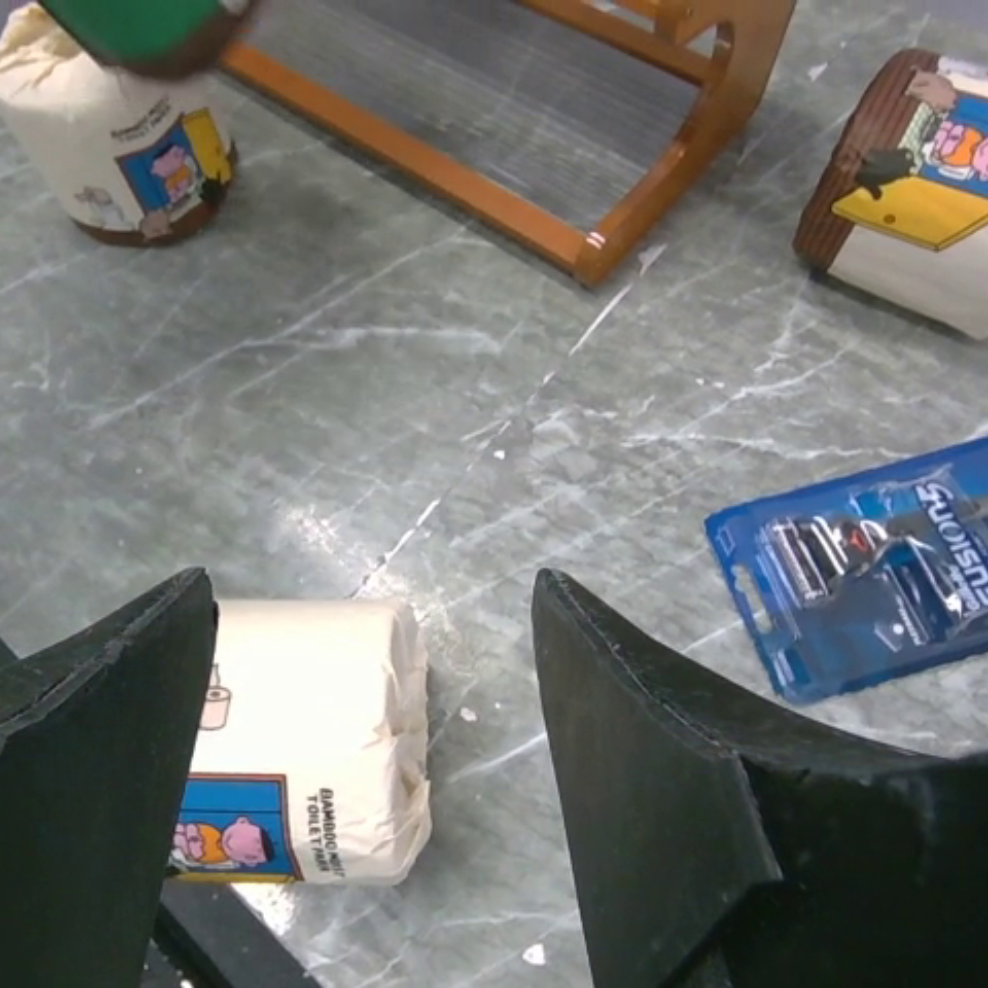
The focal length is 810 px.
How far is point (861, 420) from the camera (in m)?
0.436
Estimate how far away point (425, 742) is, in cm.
35.8
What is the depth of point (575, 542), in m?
0.426
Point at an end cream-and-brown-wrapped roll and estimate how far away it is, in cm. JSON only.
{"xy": [925, 206], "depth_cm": 38.6}
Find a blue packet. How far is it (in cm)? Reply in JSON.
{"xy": [892, 571], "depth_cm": 38.9}
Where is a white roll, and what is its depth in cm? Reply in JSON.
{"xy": [307, 791], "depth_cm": 29.3}
